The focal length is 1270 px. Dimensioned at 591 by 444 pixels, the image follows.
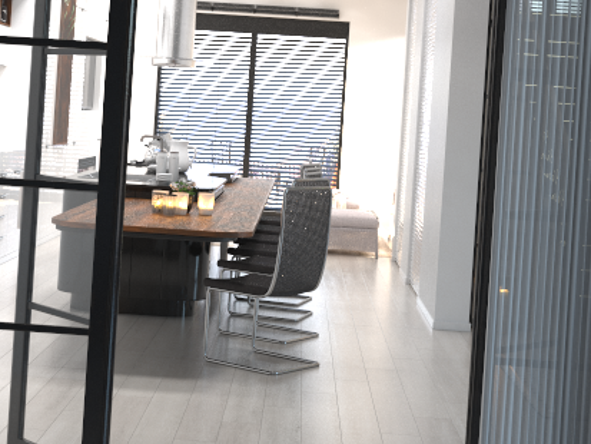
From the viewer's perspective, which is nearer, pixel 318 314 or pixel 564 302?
pixel 564 302

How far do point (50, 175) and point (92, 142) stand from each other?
0.19 meters

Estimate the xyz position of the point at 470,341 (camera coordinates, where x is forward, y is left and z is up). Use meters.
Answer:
(8.44, -1.14, -0.77)

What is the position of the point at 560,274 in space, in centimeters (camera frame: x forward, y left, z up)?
(432, -89, -17)

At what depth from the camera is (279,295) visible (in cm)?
703

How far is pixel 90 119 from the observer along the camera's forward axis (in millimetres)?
4562

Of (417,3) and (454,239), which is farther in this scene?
(417,3)

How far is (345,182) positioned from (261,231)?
6934mm

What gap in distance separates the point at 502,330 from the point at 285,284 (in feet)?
8.99

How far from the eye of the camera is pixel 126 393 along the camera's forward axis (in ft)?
20.5

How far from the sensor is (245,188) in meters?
10.2

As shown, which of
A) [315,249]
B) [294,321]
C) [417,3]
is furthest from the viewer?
[417,3]

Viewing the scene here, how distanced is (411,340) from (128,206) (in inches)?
81.9

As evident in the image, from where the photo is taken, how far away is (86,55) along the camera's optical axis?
454cm

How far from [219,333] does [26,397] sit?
11.4ft

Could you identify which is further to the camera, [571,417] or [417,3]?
[417,3]

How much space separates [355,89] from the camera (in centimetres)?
1703

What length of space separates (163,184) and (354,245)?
4714 millimetres

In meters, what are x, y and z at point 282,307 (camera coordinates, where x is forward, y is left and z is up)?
(9.34, 0.10, -0.62)

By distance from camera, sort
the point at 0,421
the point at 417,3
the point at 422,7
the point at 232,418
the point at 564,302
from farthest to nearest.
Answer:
the point at 417,3
the point at 422,7
the point at 232,418
the point at 0,421
the point at 564,302

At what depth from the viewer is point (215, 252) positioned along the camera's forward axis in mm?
9135

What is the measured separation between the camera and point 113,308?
4.60m

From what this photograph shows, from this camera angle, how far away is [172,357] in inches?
284
